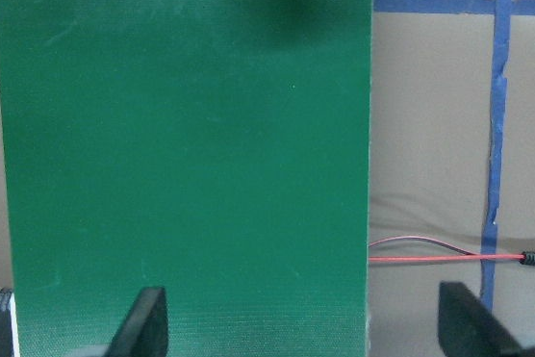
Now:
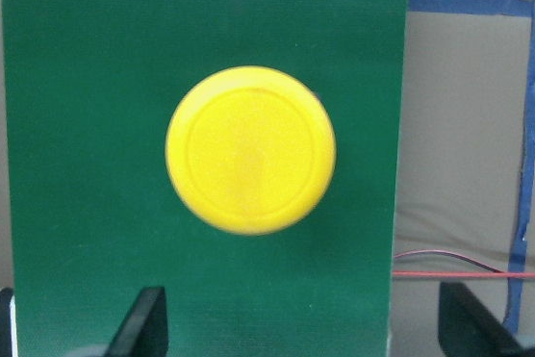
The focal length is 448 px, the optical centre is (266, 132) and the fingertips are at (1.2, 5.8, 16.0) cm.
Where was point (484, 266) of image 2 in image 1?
[458, 249]
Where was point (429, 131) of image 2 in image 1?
[401, 123]
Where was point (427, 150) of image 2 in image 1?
[400, 142]
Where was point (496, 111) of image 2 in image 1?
[463, 103]
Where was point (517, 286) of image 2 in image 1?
[489, 267]
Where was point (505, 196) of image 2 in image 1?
[475, 183]
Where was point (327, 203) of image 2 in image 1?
[305, 195]
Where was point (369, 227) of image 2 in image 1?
[343, 216]
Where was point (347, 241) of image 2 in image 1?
[324, 230]
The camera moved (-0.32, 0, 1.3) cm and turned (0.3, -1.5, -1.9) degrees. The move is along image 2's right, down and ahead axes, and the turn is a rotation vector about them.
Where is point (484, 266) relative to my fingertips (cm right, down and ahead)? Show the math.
In image 1: (458, 249)
Lens distortion: small
With the camera's turn undone = (458, 249) rotated by (-0.3, 1.5, 1.9) degrees = (468, 259)
Parallax in x = 468 - 484 = -16 px
Pixels from centre = 468 - 266 = 202 px
Depth = (focal length * move right - pixels from centre * move ahead) / parallax = (448 * (-0.32) - 202 * 1.3) / (-16) = (-143.36 - 262.6) / (-16) = -405.96 / (-16) = 25.4 cm
Right of the camera = (x - centre x) * depth / focal length = (484 - 266) * 25.4 / 448 = 12.4 cm
Down from the camera = (y - centre y) * depth / focal length = (266 - 132) * 25.4 / 448 = 7.6 cm
Offset = (right, down, depth) - fingertips = (12.4, 7.6, 25.4) - (1.2, 5.8, 16.0) = (11.2, 1.8, 9.4) cm
Between the fingers? no
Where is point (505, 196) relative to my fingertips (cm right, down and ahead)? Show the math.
In image 1: (475, 183)
Lens distortion: small
With the camera's turn undone = (475, 183) rotated by (-0.3, 1.5, 1.9) degrees = (488, 193)
Parallax in x = 488 - 505 = -17 px
Pixels from centre = 488 - 266 = 222 px
Depth = (focal length * move right - pixels from centre * move ahead) / parallax = (448 * (-0.32) - 222 * 1.3) / (-17) = (-143.36 - 288.6) / (-17) = -431.96 / (-17) = 25.4 cm
Right of the camera = (x - centre x) * depth / focal length = (505 - 266) * 25.4 / 448 = 13.6 cm
Down from the camera = (y - centre y) * depth / focal length = (196 - 132) * 25.4 / 448 = 3.6 cm
Offset = (right, down, depth) - fingertips = (13.6, 3.6, 25.4) - (1.2, 5.8, 16.0) = (12.4, -2.2, 9.4) cm
Between the fingers? no
